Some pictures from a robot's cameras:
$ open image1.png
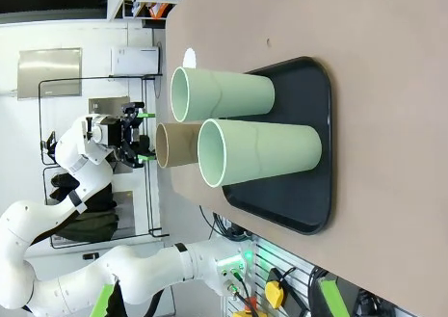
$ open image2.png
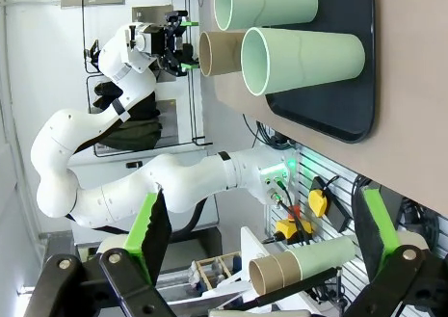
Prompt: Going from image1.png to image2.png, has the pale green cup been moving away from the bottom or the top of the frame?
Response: the bottom

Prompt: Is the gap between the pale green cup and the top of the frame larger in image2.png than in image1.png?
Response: no

